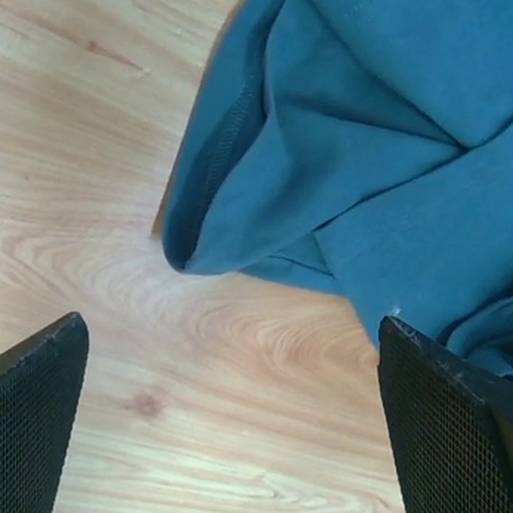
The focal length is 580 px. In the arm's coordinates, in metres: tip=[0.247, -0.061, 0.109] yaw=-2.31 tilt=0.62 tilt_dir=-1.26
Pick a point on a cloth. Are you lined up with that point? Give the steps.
Cloth: pixel (439, 135)
Where the gripper would land if lowered vertically: (151, 225)
Offset right in the picture ≈ 0.128 m
Offset up in the picture ≈ 0.034 m
Picture right, in the arm's axes = (cos(yaw), sin(yaw)) = (cos(-2.31), sin(-2.31)) = (-0.674, -0.739)
Picture up, in the arm's axes = (-sin(yaw), cos(yaw)) = (0.739, -0.674)
Move = offset right * picture right + offset up * picture up = 0.128 * (-0.674, -0.739) + 0.034 * (0.739, -0.674) = (-0.061, -0.118) m
New position = tip + move = (0.247, -0.061) + (-0.061, -0.118) = (0.186, -0.179) m
Length of the move = sqrt((-0.061)^2 + (-0.118)^2) = 0.133 m
Lined up (within 0.02 m)? 0.133 >= 0.02, so no
